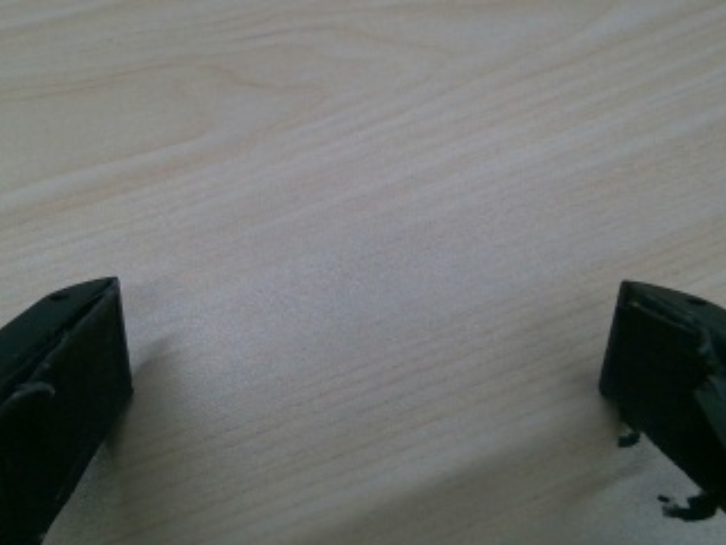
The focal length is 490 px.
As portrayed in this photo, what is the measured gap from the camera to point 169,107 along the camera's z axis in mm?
129

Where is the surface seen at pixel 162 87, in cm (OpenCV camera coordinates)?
(-5.6, -5.2, 13.2)

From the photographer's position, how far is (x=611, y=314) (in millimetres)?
111

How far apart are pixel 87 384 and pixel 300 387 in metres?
0.04

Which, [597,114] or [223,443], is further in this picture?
[597,114]

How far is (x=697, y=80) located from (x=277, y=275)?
0.13 meters

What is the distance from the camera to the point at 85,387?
0.236ft

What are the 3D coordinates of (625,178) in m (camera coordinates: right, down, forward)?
(0.063, -0.023, 0.125)

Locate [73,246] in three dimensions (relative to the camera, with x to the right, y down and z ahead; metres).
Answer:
(-0.068, -0.006, 0.110)

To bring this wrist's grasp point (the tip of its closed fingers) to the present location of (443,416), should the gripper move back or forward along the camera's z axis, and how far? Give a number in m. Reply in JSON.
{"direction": "back", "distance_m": 0.017}

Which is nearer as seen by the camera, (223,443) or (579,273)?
(223,443)

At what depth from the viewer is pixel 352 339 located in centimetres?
10.2

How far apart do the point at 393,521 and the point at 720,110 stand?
133 millimetres

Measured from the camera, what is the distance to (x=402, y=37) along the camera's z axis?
0.14 metres

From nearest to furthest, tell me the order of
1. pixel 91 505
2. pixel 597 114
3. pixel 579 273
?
1. pixel 91 505
2. pixel 579 273
3. pixel 597 114

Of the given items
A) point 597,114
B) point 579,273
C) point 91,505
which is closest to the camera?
point 91,505

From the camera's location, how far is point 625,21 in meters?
0.15

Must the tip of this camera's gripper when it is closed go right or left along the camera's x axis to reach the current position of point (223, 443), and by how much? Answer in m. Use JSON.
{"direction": "left", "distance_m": 0.026}

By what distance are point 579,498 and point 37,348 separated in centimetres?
9.5

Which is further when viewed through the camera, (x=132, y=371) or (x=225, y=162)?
(x=225, y=162)

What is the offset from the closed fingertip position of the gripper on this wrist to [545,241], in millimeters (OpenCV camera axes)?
(41, -14, 1)

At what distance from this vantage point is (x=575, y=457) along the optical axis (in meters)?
0.10

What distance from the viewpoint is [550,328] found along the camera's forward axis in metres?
0.11

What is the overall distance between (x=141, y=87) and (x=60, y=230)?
0.05 meters

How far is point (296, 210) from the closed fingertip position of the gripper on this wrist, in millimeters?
27

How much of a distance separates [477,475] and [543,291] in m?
0.04

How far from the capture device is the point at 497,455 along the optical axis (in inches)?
3.71
